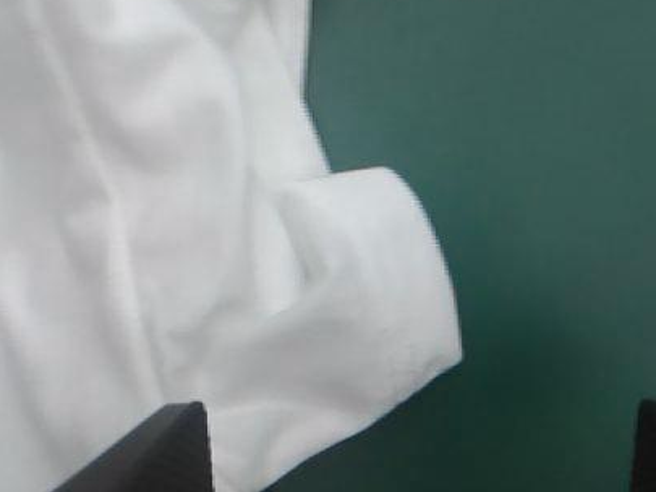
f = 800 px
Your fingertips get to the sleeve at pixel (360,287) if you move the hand 1.3 centimeters left, 0.0 centimeters up and 6.5 centimeters forward.
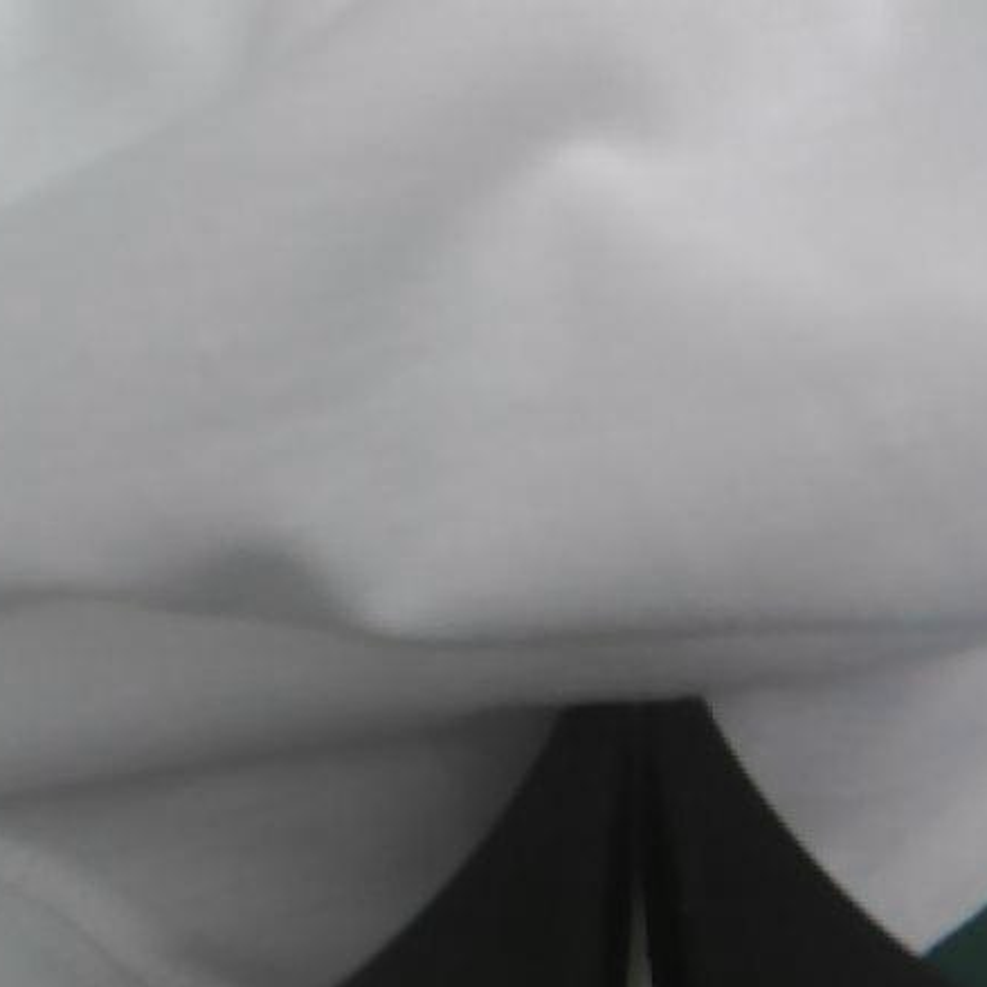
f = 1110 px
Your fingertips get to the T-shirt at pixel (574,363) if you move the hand 0.5 centimeters left, 4.5 centimeters up and 0.9 centimeters forward.
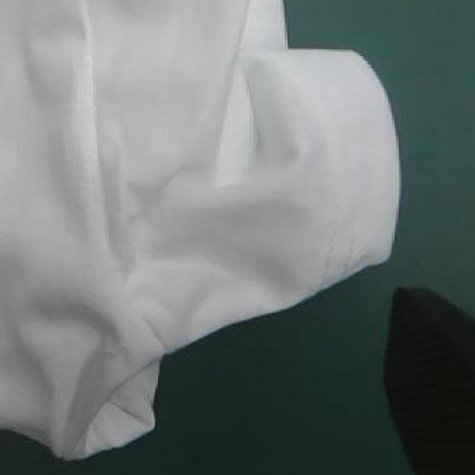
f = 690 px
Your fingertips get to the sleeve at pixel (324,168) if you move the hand 3.4 centimeters right, 1.6 centimeters up and 4.1 centimeters forward.
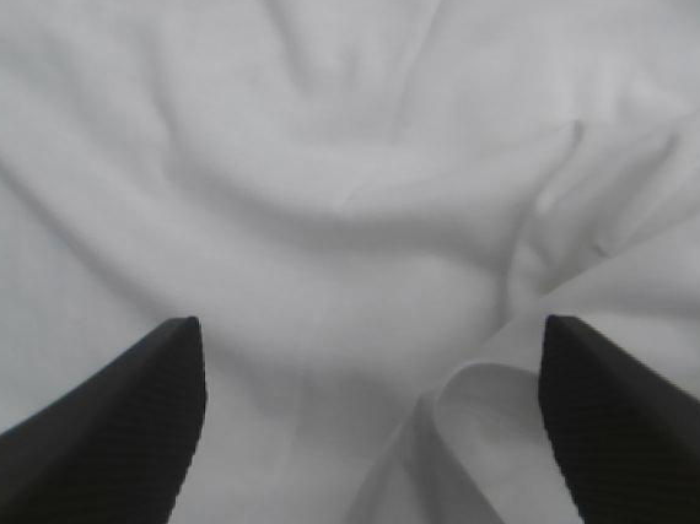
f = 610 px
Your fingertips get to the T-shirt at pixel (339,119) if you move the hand 0.9 centimeters left, 2.6 centimeters up and 10.1 centimeters forward.
